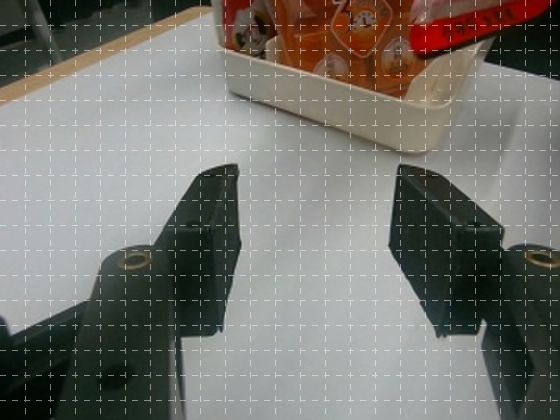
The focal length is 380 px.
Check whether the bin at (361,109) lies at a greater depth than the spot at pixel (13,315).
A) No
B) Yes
B
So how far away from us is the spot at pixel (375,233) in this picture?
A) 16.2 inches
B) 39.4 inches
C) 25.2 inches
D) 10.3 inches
D
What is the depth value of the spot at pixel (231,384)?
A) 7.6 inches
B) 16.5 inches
A
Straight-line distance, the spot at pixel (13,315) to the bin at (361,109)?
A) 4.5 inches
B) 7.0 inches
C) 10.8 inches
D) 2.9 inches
C
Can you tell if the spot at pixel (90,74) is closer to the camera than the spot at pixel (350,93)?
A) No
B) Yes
A
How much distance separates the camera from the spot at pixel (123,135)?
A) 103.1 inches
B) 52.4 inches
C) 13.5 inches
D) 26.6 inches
C
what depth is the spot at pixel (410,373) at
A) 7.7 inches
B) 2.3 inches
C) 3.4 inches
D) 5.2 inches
A
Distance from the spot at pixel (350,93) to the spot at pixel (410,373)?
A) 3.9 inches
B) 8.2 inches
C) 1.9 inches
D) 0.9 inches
B
